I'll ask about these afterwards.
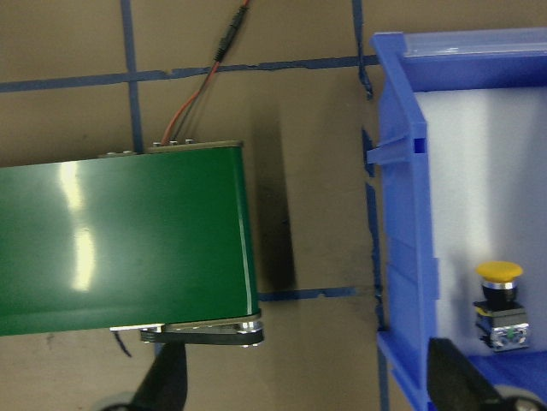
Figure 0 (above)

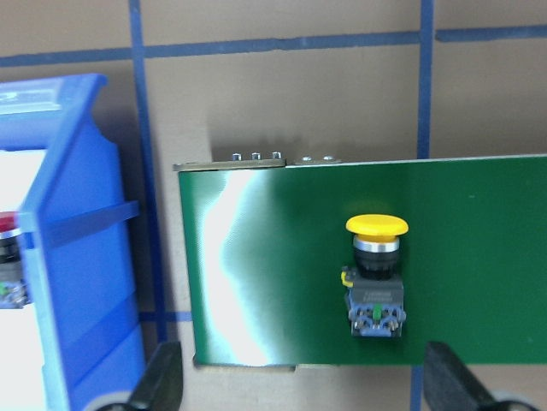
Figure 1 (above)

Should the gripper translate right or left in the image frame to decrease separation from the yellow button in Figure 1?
Right.
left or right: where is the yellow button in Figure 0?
Right.
